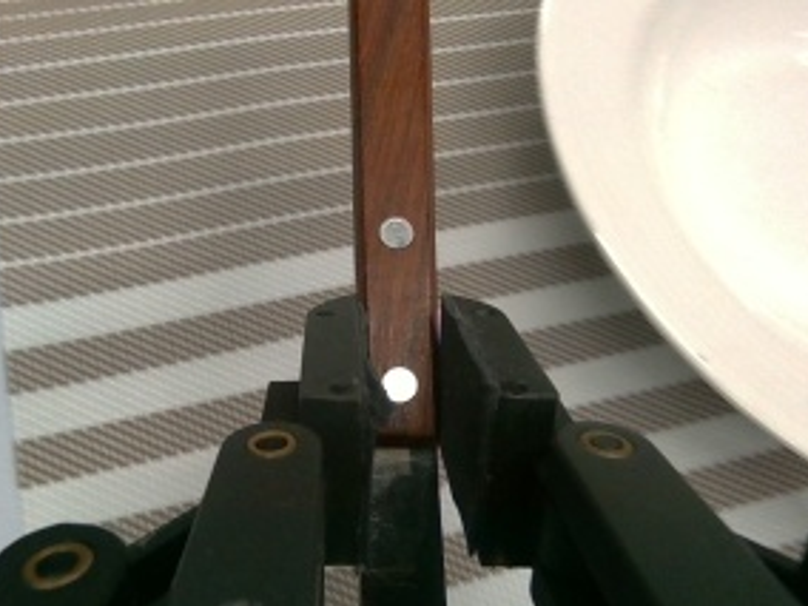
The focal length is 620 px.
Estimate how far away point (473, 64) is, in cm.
19.6
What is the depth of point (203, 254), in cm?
16.6
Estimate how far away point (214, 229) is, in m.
0.168
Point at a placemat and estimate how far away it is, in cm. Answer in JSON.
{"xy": [166, 285], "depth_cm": 16.1}
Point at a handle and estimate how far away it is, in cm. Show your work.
Pixel: (391, 186)
Edges: (357, 222), (434, 220)
Apparent size = sqrt((434 - 357)^2 + (222 - 220)^2) = 77 px
Actual size ≈ 1.2 cm
Distance from the camera = focal length * actual size / apparent size = 620 * 1.2 / 77 = 9.7 cm
